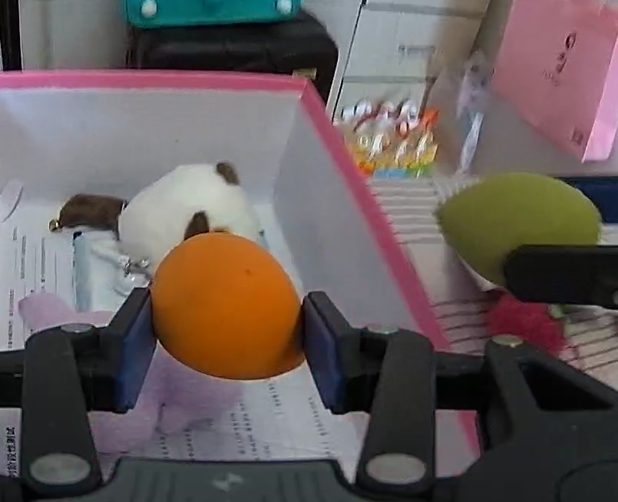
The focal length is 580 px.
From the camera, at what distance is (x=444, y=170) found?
4.399 ft

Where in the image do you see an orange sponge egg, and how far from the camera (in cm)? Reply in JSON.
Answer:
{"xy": [225, 302], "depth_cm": 13.0}

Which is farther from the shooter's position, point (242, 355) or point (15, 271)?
point (15, 271)

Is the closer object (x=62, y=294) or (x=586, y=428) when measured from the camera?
(x=586, y=428)

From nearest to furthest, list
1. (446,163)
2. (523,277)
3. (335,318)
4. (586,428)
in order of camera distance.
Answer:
1. (586,428)
2. (335,318)
3. (523,277)
4. (446,163)

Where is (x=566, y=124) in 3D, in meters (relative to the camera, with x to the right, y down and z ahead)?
(0.469, -0.210, 0.941)

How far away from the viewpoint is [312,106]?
0.332 metres

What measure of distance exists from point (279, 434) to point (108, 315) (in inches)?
4.31

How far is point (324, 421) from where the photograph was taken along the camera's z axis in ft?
0.986

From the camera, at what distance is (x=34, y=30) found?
2.933 feet

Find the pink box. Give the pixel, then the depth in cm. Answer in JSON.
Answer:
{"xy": [137, 80], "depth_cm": 30.3}

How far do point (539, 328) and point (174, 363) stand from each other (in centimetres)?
22.9

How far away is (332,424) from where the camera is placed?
0.985 feet

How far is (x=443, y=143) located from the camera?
131.7 cm

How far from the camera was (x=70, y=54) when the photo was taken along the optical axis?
960mm

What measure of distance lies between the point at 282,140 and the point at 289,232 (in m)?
0.060

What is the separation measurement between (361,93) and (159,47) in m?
0.597

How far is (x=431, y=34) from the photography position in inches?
47.93

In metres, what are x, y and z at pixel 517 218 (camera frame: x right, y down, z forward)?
(0.063, -0.008, 0.165)
